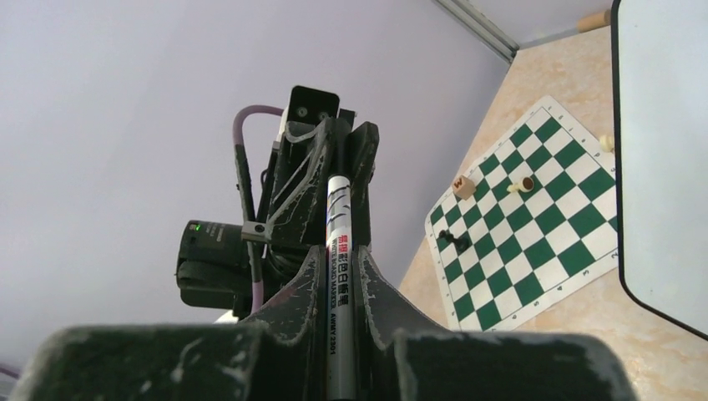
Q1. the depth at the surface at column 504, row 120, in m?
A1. ~0.690 meters

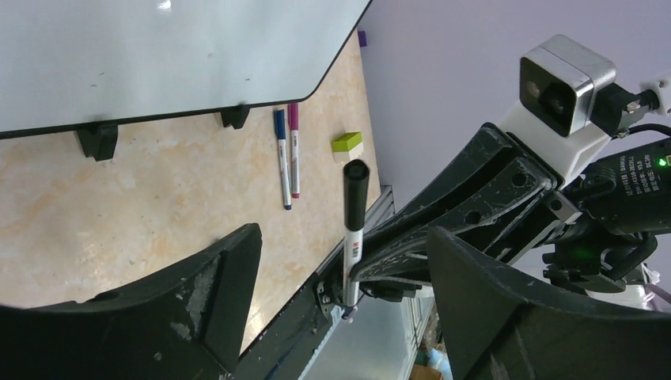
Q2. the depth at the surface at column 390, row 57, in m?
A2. ~0.771 meters

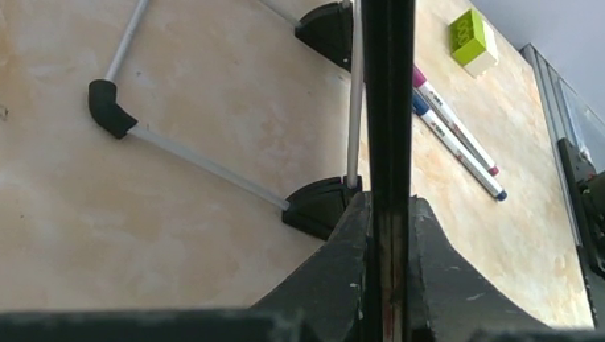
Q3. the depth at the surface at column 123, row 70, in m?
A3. ~0.270 meters

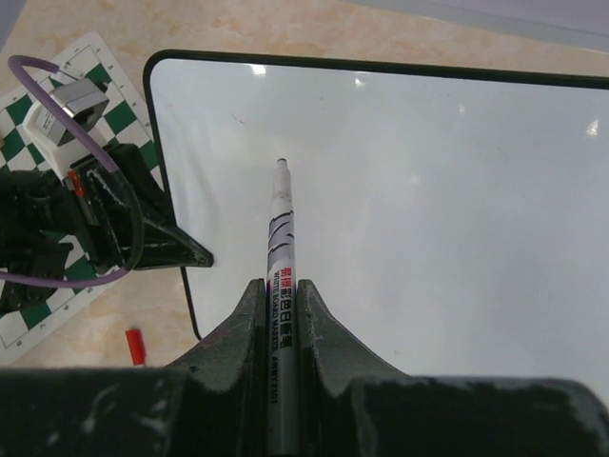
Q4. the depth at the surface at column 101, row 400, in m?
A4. ~0.033 meters

